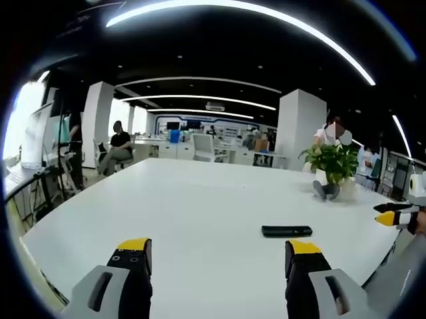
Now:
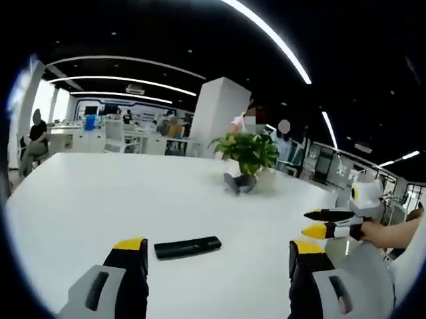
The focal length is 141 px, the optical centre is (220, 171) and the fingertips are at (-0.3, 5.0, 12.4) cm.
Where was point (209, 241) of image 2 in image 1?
[304, 229]
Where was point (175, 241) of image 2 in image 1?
[278, 226]
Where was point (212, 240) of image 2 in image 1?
[306, 228]
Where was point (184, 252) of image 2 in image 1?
[284, 234]
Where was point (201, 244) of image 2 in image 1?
[298, 230]
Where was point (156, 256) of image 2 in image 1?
[263, 234]
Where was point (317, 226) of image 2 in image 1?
[387, 213]
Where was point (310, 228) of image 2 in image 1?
[382, 215]
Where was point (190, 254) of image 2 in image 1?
[288, 236]
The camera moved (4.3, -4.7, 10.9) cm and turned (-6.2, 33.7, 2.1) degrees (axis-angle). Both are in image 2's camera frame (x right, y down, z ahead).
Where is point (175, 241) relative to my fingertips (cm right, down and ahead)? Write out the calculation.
Match in image 1: (278, 226)
Lens distortion: too large to triangulate
Depth by eye ≈ 28.5 cm
Right of the camera ≈ -10.4 cm
Down from the camera ≈ 16.3 cm
Offset = (right, down, depth) − fingertips = (-10.4, 16.3, 28.5) − (-0.3, 5.0, 12.4) = (-10.1, 11.3, 16.1) cm
If I closed now, would that point be between the fingertips? no
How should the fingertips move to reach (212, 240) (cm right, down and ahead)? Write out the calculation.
Match in image 1: (306, 228)
Lens distortion: too large to triangulate
Depth by eye ≈ 30.2 cm
Right of the camera ≈ -1.8 cm
Down from the camera ≈ 16.2 cm
Offset = (right, down, depth) − fingertips = (-1.8, 16.2, 30.2) − (-0.3, 5.0, 12.4) = (-1.5, 11.2, 17.8) cm
If I closed now, would that point be between the fingertips? no
